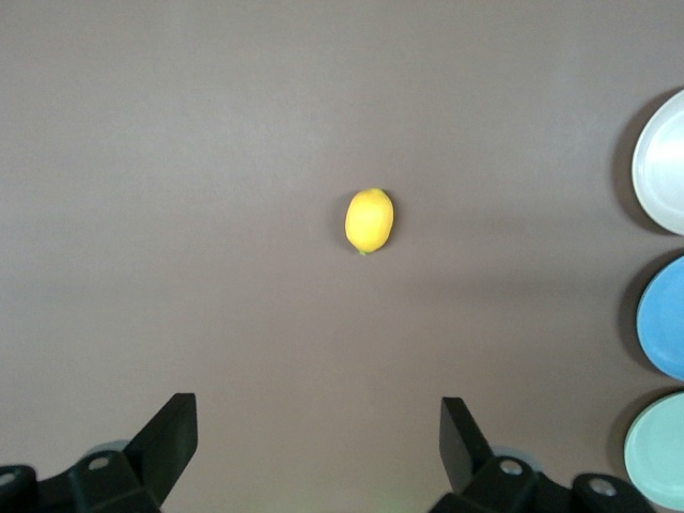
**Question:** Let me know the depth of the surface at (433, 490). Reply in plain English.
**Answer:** Its depth is about 674 mm.

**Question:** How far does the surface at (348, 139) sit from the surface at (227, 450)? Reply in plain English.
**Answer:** It's about 536 mm.

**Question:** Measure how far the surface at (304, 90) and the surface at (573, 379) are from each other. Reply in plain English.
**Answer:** Roughly 579 mm in a straight line.

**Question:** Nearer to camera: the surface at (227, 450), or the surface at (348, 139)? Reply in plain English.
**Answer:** The nearer one is the surface at (348, 139).

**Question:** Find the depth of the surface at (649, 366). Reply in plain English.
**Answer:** Somewhere near 611 mm.

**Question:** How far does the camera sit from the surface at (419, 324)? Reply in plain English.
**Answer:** Maybe 620 mm.

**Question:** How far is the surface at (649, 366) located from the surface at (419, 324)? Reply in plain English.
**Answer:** 347 mm or so.

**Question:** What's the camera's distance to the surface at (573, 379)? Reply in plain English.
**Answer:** Roughly 622 mm.

